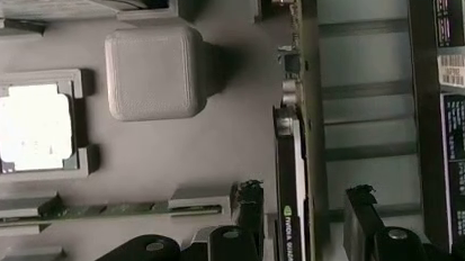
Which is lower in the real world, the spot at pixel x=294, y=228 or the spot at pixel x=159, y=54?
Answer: The spot at pixel x=294, y=228 is lower.
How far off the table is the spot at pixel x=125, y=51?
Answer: It's 14.0cm up.
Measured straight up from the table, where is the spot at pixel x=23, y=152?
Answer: Its height is 1.5cm.
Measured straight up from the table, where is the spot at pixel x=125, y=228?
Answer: Its height is 0.0cm.
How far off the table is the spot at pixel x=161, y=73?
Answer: Its height is 14.0cm.
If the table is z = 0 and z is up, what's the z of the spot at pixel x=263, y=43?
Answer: It's 0.0cm up.
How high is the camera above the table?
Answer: It's 27.5cm up.
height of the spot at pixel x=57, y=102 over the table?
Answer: Its height is 1.6cm.
